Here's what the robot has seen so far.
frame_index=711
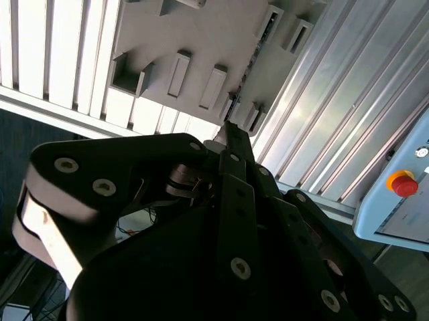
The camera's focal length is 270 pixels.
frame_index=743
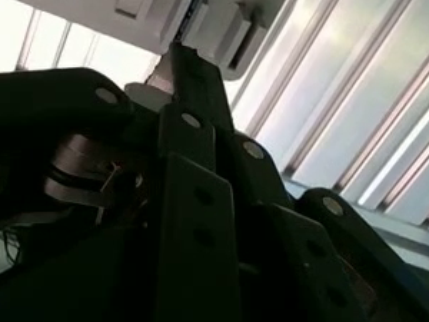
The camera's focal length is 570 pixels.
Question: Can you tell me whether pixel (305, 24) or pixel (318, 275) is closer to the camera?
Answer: Pixel (318, 275)

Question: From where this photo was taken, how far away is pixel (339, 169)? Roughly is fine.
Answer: Around 0.42 m

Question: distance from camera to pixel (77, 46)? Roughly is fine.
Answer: Around 0.35 m

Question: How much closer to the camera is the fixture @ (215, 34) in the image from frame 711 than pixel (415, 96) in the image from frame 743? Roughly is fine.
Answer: 0.08 m

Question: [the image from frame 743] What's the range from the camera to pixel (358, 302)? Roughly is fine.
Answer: Around 0.09 m

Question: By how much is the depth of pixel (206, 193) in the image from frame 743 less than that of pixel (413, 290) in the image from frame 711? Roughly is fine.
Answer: 1.68 m

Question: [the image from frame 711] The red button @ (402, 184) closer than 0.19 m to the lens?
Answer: No

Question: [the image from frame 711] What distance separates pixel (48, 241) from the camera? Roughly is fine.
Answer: Around 0.08 m

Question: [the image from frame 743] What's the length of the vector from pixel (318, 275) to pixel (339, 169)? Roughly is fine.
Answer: Around 0.33 m

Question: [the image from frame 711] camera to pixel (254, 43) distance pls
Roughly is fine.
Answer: Around 0.31 m

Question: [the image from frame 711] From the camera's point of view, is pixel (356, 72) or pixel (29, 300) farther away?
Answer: Pixel (29, 300)

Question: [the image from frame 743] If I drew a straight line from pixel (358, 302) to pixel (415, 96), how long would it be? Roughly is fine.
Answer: Around 0.32 m

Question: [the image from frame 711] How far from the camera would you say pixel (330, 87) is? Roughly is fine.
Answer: Around 0.34 m

